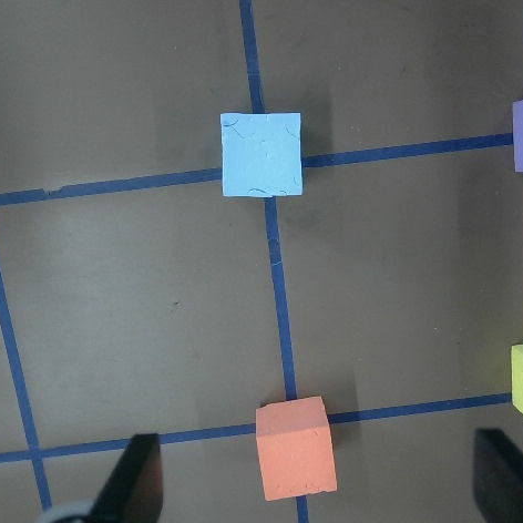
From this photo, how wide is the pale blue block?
0.056 meters
